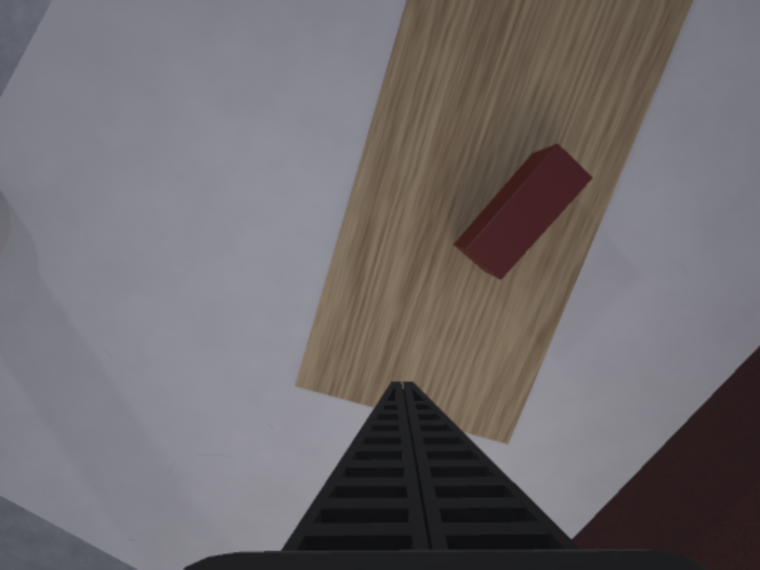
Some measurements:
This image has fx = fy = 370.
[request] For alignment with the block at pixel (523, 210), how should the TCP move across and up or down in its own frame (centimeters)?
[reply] Go 9.1 centimeters to the right and 7.8 centimeters up.
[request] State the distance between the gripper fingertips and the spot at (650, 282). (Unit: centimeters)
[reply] approx 27.6 centimeters
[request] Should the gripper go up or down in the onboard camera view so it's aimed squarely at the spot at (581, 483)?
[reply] In the picture, down.
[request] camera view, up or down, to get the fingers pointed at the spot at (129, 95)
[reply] Up from the camera's view.
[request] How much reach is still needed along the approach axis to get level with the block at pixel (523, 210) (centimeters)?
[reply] 11.4 centimeters in the pointing direction.
